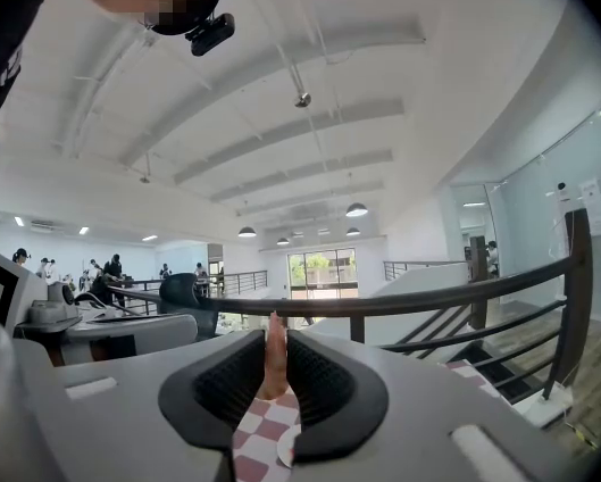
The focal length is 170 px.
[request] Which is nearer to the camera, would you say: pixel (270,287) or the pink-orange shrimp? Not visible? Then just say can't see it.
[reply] The pink-orange shrimp, I think.
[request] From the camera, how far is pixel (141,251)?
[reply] Looks like 12.0 feet.
